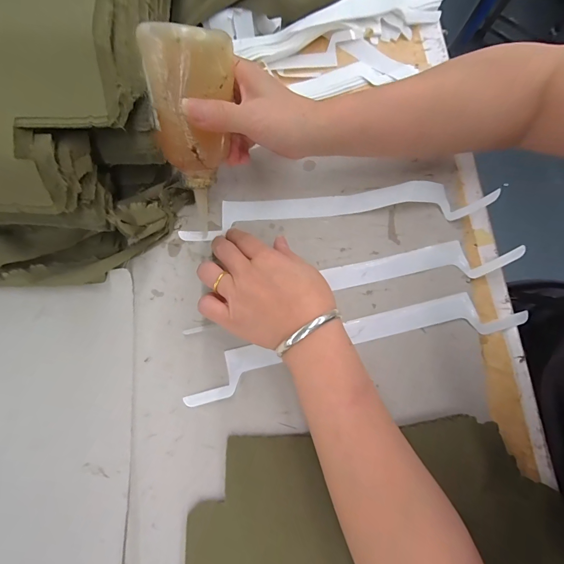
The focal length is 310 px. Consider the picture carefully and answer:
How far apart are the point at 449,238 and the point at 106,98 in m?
0.318

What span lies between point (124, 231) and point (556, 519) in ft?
1.391

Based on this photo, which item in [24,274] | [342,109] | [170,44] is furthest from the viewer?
[24,274]

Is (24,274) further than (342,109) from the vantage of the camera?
Yes

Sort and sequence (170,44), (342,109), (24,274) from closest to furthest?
(170,44)
(342,109)
(24,274)

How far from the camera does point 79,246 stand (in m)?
0.312

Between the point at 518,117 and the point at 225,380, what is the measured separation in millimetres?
327

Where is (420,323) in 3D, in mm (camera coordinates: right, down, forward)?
(129, 38, 289)

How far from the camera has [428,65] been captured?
0.356 m

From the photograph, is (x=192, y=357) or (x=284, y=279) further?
(x=192, y=357)

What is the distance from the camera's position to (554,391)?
0.252m

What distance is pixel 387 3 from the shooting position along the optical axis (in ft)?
1.176

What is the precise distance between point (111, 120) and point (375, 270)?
0.255 meters

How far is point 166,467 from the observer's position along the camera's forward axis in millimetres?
271

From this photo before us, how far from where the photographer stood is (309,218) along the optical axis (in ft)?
1.059

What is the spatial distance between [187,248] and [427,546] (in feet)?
0.968

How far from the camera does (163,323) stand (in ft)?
0.997

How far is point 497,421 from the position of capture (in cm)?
26.6

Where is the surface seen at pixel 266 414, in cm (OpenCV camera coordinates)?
(-1.4, 11.8, 27.8)

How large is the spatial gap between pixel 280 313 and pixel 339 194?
6.37 inches

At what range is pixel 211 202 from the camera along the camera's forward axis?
0.331 m

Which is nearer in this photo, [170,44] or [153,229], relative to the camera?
[170,44]

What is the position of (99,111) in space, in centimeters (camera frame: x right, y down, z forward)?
(-13.4, -12.5, 22.8)
